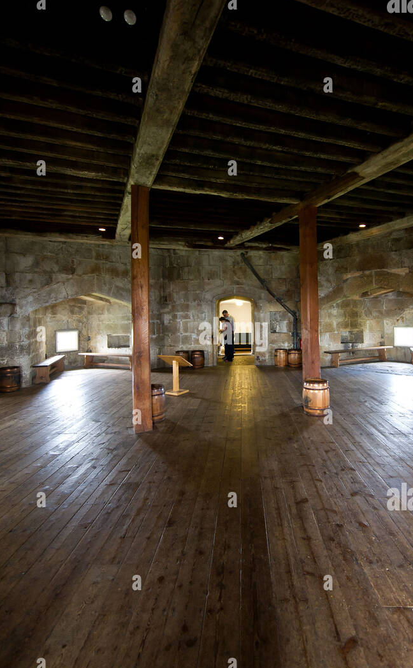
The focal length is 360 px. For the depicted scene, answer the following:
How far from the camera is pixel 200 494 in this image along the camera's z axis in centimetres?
279

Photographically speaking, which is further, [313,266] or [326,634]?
[313,266]

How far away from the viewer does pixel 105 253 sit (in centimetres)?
931

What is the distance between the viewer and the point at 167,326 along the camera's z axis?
1037cm

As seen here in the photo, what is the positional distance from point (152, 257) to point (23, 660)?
937 centimetres

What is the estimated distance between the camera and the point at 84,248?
9.05 metres

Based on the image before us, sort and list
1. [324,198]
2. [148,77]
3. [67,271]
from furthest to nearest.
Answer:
[67,271]
[324,198]
[148,77]

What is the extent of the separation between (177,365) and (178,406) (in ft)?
3.44

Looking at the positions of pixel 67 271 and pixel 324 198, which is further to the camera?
pixel 67 271

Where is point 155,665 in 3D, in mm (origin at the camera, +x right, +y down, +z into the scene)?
(-202, 1299, 1342)

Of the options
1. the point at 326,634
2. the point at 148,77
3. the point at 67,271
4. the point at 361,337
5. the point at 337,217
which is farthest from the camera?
the point at 361,337

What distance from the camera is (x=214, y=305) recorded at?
33.9 ft

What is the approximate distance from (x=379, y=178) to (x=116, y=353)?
28.9 ft

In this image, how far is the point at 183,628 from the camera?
1514mm

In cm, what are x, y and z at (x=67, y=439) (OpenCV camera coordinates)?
(-163, 126, 433)

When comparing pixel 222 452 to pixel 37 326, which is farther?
pixel 37 326

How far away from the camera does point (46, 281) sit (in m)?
8.56

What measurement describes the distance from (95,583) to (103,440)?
97.9 inches

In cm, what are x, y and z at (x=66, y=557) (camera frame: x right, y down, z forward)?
(-82, 131, 210)

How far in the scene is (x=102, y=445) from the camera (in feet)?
13.4

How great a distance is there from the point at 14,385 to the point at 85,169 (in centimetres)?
484

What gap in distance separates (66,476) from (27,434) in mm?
1625

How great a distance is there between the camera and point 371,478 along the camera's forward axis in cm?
290
